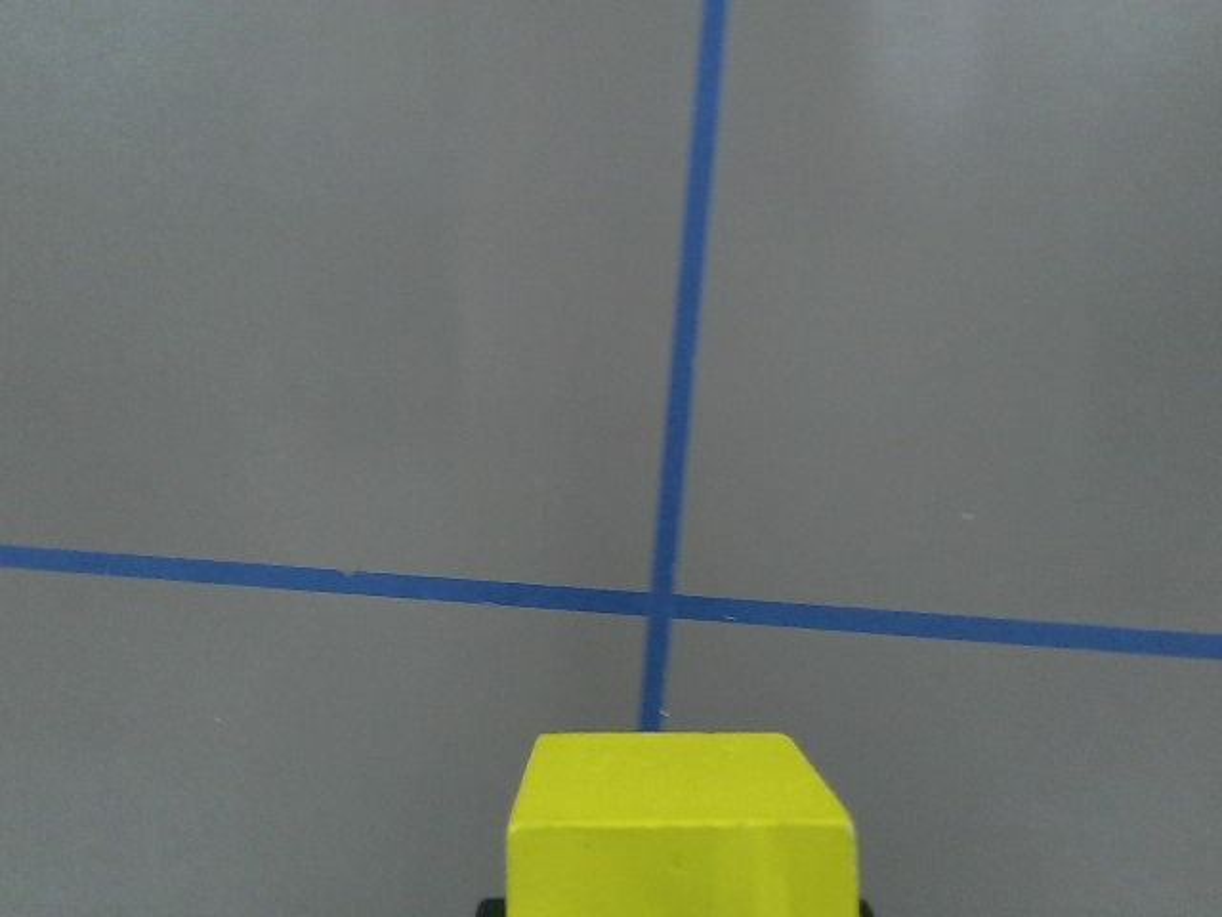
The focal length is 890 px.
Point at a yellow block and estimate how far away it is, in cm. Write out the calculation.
Pixel: (631, 822)
Endpoints: (510, 825), (850, 825)
Apparent size = 850 − 510 = 340 px
Physical size ≈ 5.1 cm
Depth = focal length × physical size ÷ apparent size = 890 × 5.1 ÷ 340 = 13.3 cm
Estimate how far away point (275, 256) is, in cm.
38.6
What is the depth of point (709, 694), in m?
0.372
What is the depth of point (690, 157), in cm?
36.8
